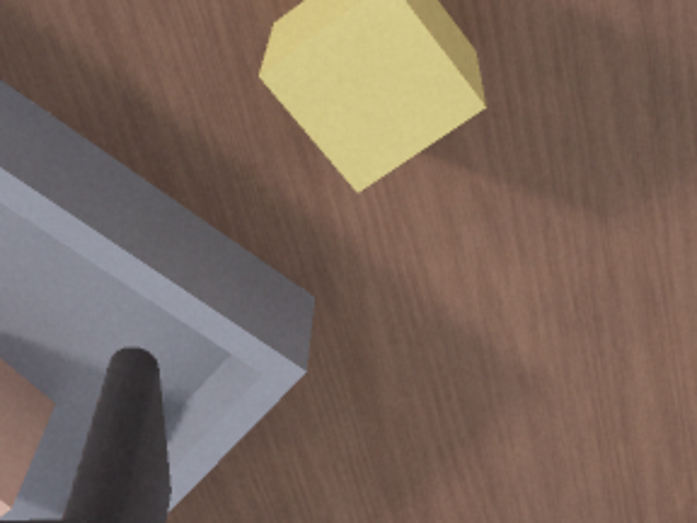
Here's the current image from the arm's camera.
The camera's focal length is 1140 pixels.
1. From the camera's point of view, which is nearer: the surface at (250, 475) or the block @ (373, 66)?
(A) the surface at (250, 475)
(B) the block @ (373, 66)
(B) the block @ (373, 66)
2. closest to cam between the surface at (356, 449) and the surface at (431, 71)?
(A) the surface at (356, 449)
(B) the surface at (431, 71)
(B) the surface at (431, 71)
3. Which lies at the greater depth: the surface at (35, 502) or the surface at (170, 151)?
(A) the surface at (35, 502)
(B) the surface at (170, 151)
(A) the surface at (35, 502)
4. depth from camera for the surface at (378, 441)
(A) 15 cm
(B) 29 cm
(B) 29 cm
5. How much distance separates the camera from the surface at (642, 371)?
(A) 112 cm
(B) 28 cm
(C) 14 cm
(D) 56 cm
(B) 28 cm
